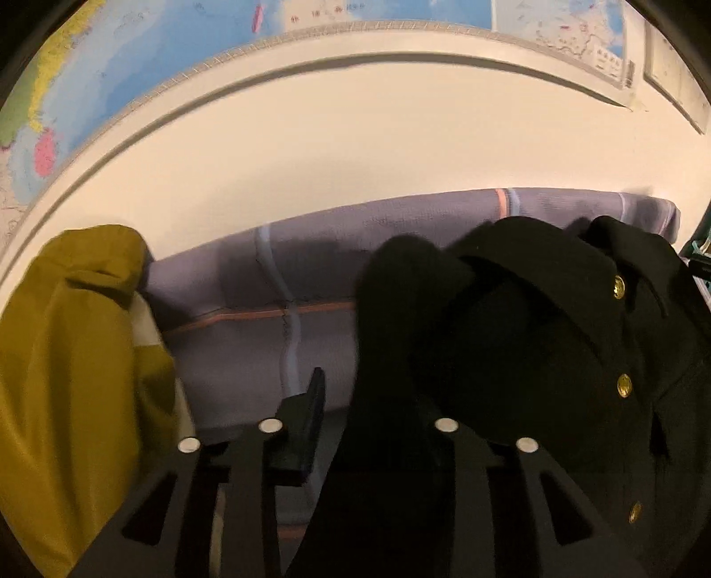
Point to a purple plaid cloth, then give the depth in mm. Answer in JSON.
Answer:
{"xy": [267, 276], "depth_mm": 165}

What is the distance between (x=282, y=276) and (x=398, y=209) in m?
0.08

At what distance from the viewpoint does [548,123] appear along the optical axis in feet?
0.38

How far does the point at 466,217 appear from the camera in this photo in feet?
0.52

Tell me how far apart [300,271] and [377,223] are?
5.6cm

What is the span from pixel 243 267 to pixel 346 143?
0.319ft

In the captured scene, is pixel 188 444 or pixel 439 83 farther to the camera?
pixel 439 83

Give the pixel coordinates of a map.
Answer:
[133, 67]

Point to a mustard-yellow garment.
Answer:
(67, 356)

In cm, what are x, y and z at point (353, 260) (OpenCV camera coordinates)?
(0.0, -2.6, 16.5)

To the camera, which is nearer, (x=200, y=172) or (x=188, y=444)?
(x=188, y=444)

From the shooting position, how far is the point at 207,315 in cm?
17.5

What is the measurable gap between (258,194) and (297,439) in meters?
0.13

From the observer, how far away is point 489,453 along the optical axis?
0.06m

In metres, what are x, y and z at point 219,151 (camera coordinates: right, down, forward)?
(-0.073, -0.082, 0.117)

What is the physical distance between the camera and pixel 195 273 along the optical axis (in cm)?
16.0

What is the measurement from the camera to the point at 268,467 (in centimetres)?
6.2

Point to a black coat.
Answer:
[533, 334]

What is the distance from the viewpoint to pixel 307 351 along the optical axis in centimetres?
16.2

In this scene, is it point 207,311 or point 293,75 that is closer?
point 293,75

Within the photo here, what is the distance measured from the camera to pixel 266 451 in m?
0.07
